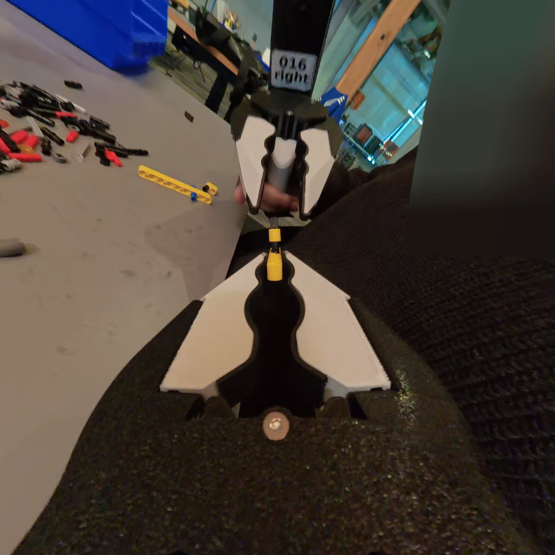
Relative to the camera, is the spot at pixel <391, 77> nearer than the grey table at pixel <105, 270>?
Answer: No.
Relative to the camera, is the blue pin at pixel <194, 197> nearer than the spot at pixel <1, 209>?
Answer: No.
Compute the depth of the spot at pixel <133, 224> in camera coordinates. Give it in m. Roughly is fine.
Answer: Roughly 0.18 m.
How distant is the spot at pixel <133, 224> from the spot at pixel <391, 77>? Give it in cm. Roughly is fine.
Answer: Roughly 656 cm.
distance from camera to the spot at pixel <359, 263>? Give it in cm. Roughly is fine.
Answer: Roughly 17 cm.
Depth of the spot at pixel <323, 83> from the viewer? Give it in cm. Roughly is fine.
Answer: Roughly 480 cm.
